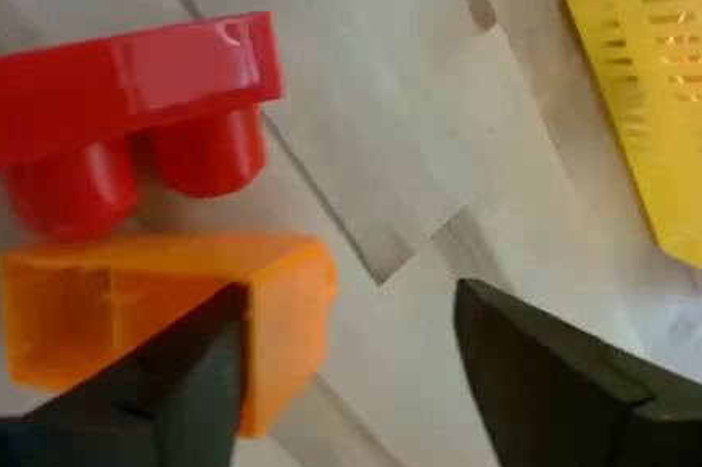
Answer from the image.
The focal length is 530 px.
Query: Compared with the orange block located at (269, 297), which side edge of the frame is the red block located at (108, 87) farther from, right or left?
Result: Right.
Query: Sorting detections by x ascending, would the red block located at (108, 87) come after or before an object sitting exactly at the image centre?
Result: Before.
